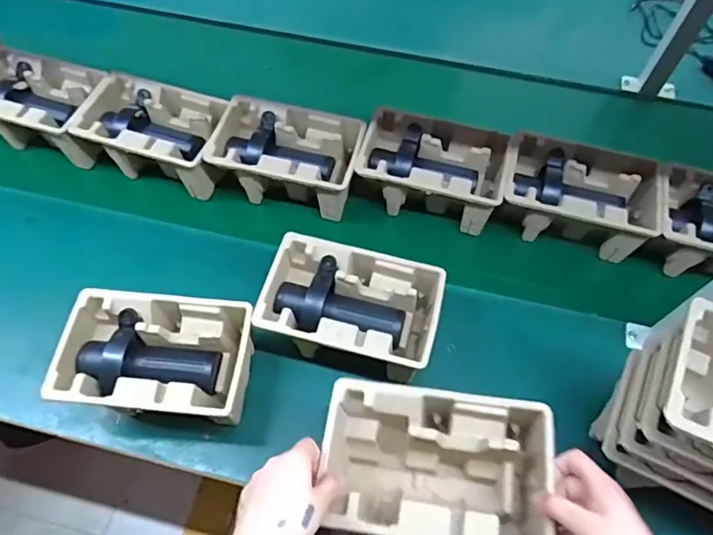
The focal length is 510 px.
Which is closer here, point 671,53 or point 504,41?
point 671,53

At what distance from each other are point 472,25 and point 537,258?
70.7 cm

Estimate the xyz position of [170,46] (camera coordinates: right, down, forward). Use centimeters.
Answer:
(-57.3, -68.2, 158.5)

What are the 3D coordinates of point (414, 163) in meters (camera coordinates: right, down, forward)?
(0.090, -0.161, 0.796)

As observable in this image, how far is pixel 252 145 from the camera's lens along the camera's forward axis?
0.797 meters

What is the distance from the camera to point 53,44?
153.0cm

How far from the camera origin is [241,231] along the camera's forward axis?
903 millimetres

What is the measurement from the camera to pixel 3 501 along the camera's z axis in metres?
1.271

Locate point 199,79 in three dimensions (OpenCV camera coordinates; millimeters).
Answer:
(-503, -602, 1647)

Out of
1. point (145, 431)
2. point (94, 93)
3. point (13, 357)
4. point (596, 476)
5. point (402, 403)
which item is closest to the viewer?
point (596, 476)

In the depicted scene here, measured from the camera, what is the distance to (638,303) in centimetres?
88.1

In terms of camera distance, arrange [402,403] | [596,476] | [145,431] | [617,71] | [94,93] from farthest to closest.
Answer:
[617,71] > [94,93] > [145,431] > [402,403] > [596,476]

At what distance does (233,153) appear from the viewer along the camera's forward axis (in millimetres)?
784

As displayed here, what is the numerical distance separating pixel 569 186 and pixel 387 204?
0.287m

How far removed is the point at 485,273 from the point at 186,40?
1227mm

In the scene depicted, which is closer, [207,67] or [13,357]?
[13,357]

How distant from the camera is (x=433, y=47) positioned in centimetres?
133.4

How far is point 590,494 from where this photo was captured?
475mm

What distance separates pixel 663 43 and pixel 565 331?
55.7cm

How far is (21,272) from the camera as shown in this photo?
0.835m

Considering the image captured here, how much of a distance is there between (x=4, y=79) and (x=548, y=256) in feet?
3.204

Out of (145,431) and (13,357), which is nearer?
(145,431)

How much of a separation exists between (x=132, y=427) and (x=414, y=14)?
116.0cm
